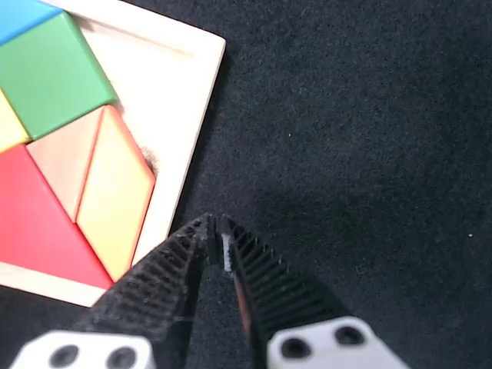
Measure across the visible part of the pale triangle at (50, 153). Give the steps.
Actual size ~ 2.4 cm
Edges: (26, 147), (87, 163)
Apparent size = sqrt((87 - 26)**2 + (163 - 147)**2) = 63 px
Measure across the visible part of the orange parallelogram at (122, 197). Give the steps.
Actual size ~ 2.6 cm
Edges: (84, 188), (148, 204)
Apparent size = sqrt((148 - 84)**2 + (204 - 188)**2) = 66 px
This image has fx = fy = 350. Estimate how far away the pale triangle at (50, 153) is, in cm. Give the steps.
Depth = focal length * actual size / apparent size = 350 * 2.4 / 63 = 13.3 cm
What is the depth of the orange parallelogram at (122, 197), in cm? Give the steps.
Depth = focal length * actual size / apparent size = 350 * 2.6 / 66 = 13.8 cm
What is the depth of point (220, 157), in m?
0.15
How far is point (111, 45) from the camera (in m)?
0.14
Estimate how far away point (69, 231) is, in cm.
14.2
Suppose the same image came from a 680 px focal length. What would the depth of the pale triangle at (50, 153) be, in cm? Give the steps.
Depth = focal length * actual size / apparent size = 680 * 2.4 / 63 = 25.9 cm
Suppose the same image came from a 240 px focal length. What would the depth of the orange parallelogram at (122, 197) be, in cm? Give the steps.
Depth = focal length * actual size / apparent size = 240 * 2.6 / 66 = 9.5 cm
